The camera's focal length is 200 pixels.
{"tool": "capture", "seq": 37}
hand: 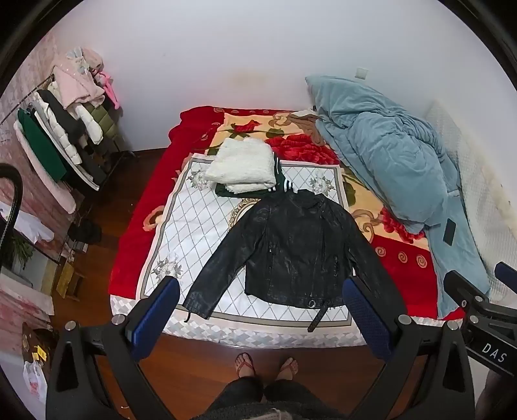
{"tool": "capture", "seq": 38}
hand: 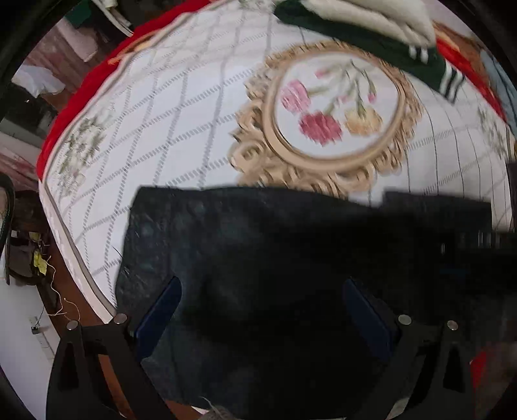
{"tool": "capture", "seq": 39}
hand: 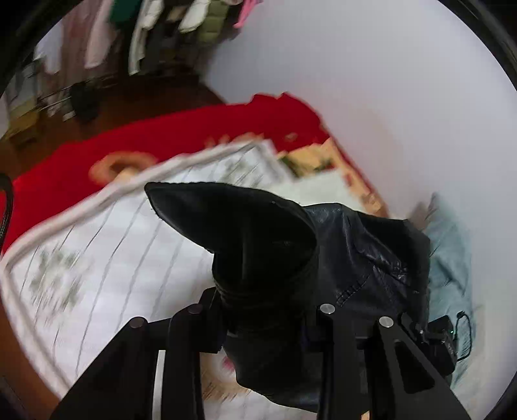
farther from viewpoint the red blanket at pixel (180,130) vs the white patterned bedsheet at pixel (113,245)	red blanket
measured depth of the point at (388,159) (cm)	87.3
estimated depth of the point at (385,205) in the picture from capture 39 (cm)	101.1
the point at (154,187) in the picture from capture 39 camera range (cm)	7.1
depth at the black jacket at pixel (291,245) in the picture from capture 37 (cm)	73.9
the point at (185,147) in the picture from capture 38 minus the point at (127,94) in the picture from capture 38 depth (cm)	-3.6
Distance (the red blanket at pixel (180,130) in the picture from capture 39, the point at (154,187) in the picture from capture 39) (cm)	54.8
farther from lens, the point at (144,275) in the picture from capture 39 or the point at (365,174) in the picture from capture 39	point at (365,174) in the picture from capture 39
